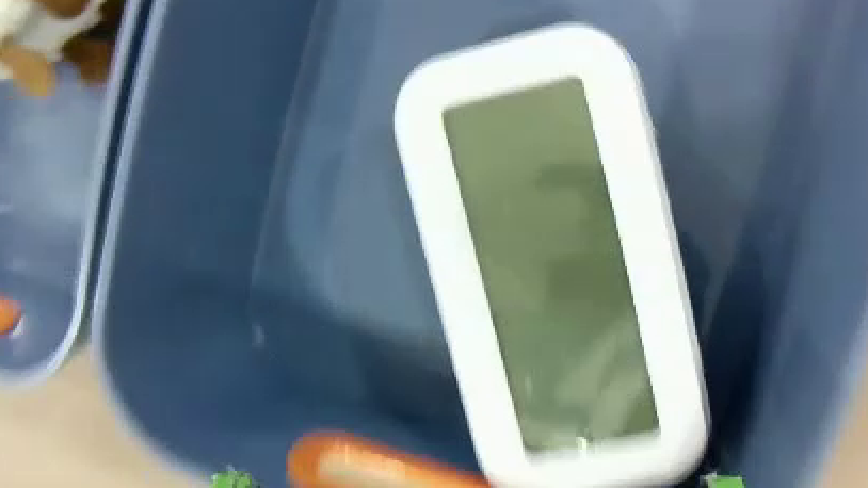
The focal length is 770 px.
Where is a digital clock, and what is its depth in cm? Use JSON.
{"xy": [553, 256], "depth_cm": 21.4}
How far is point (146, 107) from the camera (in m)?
0.194
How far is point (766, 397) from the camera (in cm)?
22.4
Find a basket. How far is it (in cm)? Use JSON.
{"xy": [852, 139], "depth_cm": 20.6}
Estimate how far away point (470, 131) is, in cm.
21.1
